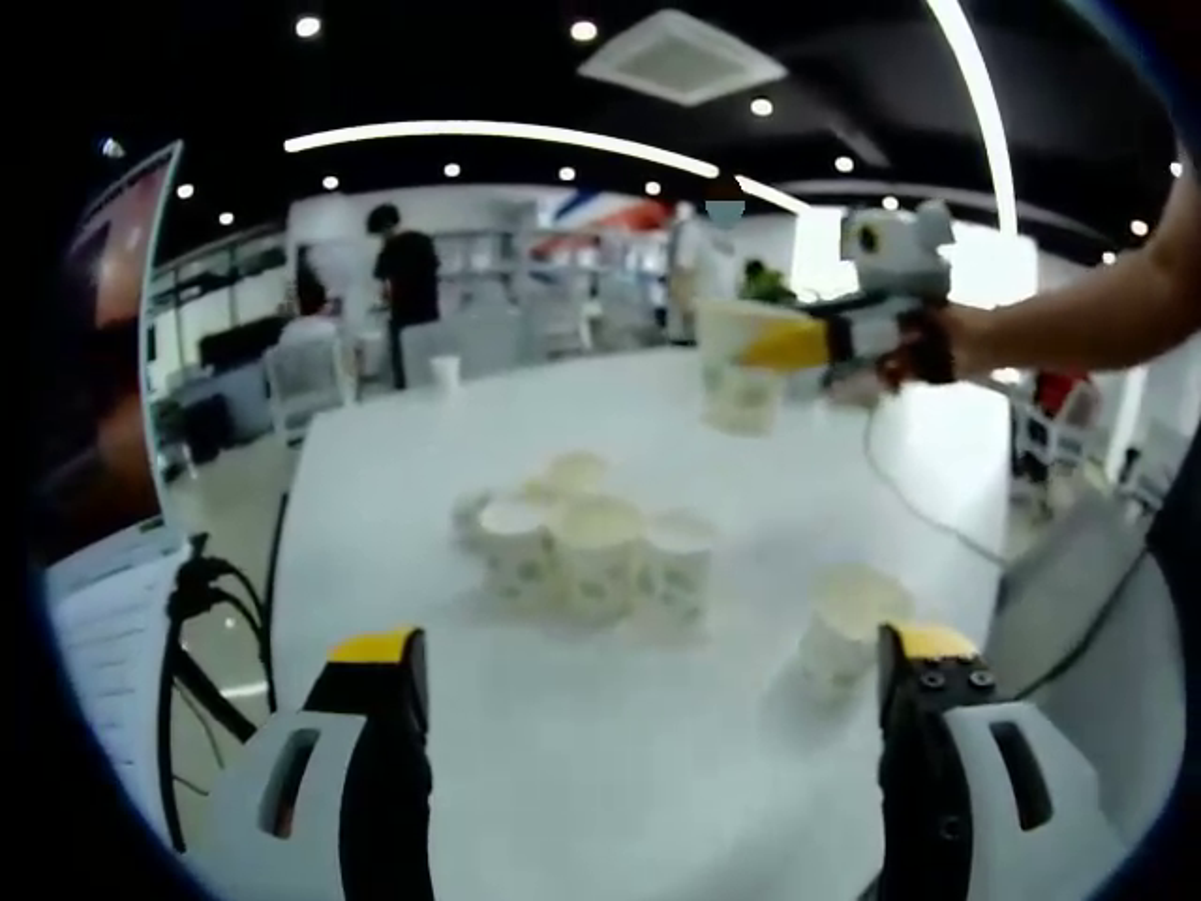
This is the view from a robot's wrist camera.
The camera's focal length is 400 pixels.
<question>Tell me if the paper cup at [597, 530] is wider than 5.2 inches. (Y/N)</question>
<answer>N</answer>
<question>So how long's the paper cup at [597, 530]?</question>
<answer>4.0 inches</answer>
<question>distance from camera to the paper cup at [597, 530]?</question>
<answer>11.3 inches</answer>
